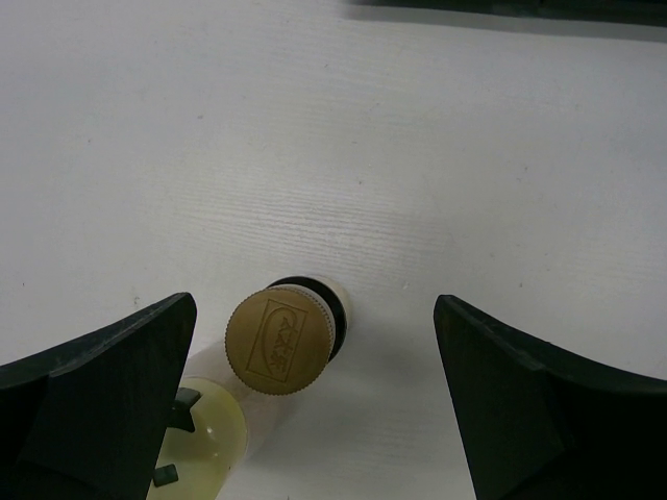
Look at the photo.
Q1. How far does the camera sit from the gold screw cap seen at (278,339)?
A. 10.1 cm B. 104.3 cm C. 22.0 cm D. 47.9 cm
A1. A

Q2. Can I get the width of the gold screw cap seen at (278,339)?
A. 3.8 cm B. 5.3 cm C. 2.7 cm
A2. C

